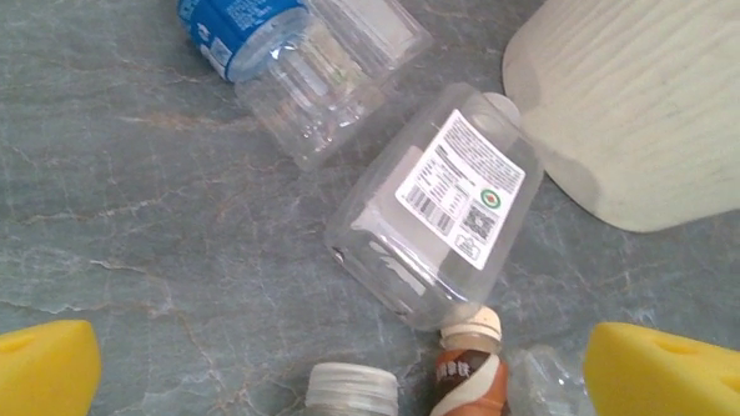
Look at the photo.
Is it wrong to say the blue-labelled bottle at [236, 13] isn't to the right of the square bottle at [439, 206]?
no
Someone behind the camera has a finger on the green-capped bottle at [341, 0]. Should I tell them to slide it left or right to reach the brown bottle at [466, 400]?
right
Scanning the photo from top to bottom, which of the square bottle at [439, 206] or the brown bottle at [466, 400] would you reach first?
the square bottle
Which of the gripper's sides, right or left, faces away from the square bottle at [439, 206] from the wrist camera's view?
left
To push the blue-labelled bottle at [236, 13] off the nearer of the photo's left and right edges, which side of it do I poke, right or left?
right
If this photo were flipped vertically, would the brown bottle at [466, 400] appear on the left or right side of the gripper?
right
